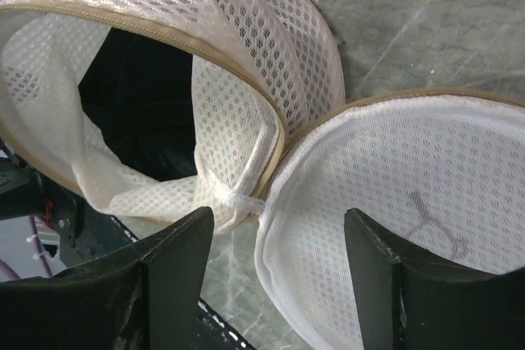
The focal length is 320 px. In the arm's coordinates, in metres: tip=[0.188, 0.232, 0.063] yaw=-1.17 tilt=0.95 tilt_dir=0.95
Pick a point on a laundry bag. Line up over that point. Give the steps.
Laundry bag: pixel (460, 166)
Going straight down, the gripper lands at: (303, 207)
Gap right in the image ≈ 0.069 m
Gap up in the image ≈ 0.022 m
Image right, in the arm's axes = (cos(yaw), sin(yaw)) = (cos(-1.17), sin(-1.17)) = (0.390, -0.921)
Image up, in the arm's axes = (-sin(yaw), cos(yaw)) = (0.921, 0.390)
Move = gap right * image right + gap up * image up = 0.069 * (0.390, -0.921) + 0.022 * (0.921, 0.390) = (0.047, -0.055) m
Goal = tip + move = (0.188, 0.232) + (0.047, -0.055) = (0.235, 0.177) m
Length of the move = sqrt(0.047^2 + (-0.055)^2) = 0.072 m
Lined up to begin with (within 0.02 m)? 0.072 >= 0.02, so no
